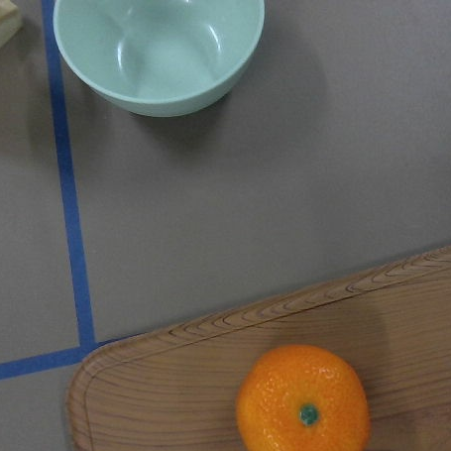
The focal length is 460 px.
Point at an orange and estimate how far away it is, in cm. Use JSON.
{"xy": [303, 425], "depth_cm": 22.4}
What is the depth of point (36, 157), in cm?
33.0
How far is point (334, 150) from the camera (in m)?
0.33
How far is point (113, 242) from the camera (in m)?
0.31
